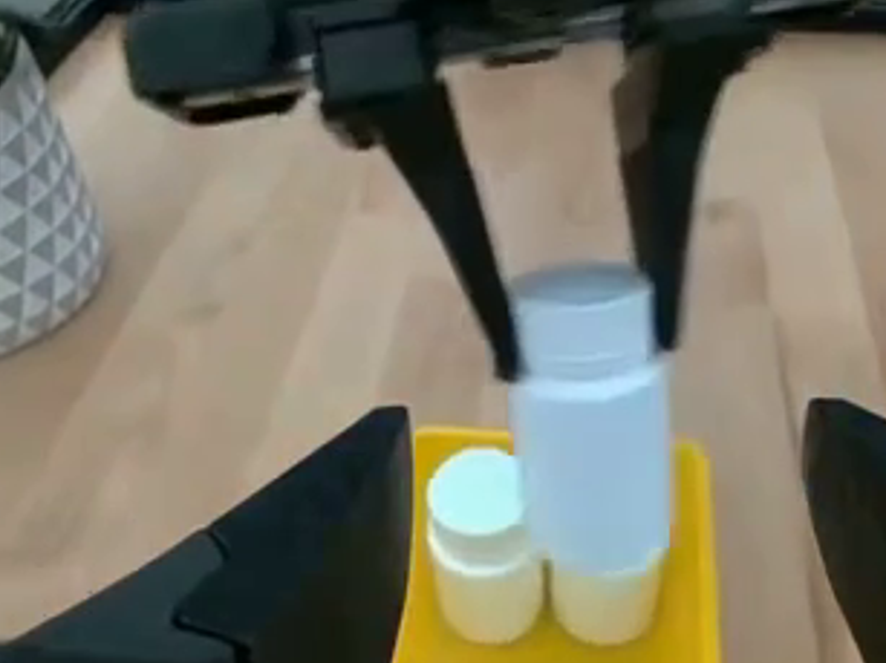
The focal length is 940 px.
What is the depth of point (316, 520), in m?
0.076
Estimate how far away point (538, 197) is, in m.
0.549
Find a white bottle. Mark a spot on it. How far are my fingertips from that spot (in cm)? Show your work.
Where the fingertips would meet: at (602, 433), depth ≈ 11.0 cm
White bottle: at (587, 399), depth ≈ 21.5 cm
Ahead = object depth - fingertip depth = 21.5 - 11.0 = 10.5 cm
Right of the fingertips ≈ 0.6 cm
Down from the fingertips ≈ 1.1 cm
Distance = sqrt(ahead^2 + right^2 + down^2) = sqrt(10.5^2 + 0.6^2 + 1.1^2) = 10.6 cm
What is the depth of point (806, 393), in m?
0.432
